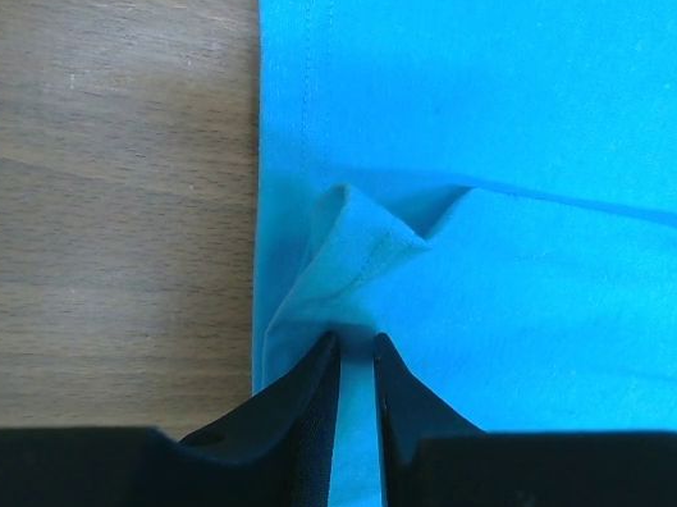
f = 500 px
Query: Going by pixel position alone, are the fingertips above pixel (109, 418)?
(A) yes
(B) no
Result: A
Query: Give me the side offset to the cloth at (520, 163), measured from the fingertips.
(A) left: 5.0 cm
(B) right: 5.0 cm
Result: B
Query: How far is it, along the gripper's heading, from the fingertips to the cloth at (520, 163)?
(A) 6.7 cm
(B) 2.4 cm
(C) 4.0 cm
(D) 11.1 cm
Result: C
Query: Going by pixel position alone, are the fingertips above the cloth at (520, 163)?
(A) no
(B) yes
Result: A
